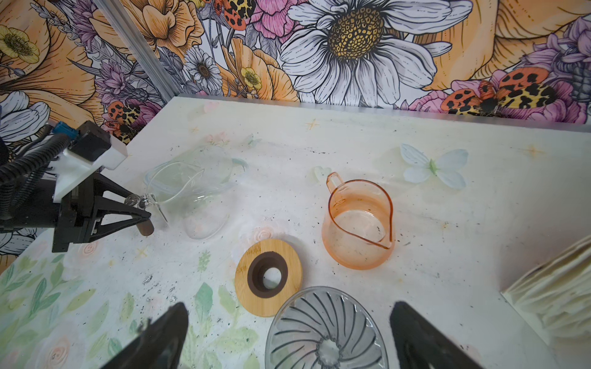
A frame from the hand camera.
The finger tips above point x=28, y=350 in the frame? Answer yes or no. Yes.
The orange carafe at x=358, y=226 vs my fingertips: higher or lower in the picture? Higher.
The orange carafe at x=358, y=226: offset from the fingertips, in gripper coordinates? 11.1 cm to the right, 10.1 cm down, 20.9 cm forward.
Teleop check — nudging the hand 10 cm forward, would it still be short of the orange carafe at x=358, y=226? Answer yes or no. Yes.
